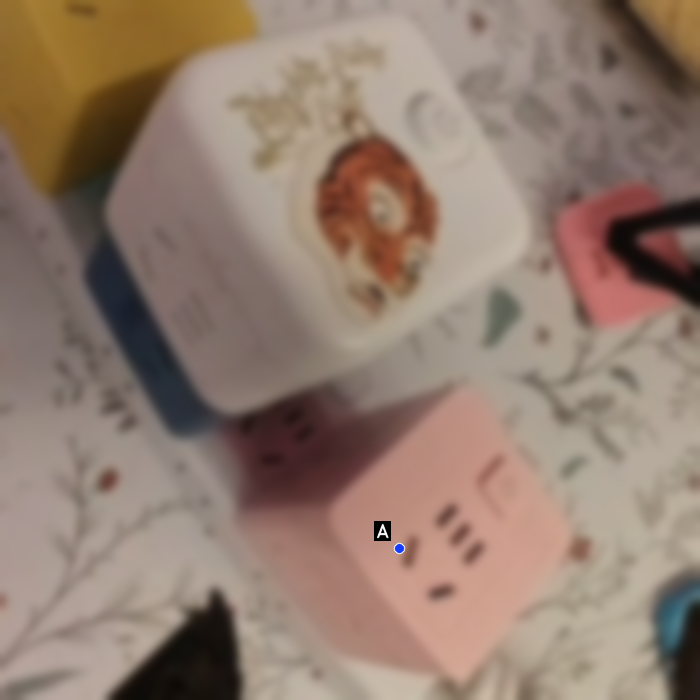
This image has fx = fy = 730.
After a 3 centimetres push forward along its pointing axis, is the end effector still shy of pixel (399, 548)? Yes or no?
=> Yes.
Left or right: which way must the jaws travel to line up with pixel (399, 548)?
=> Left.
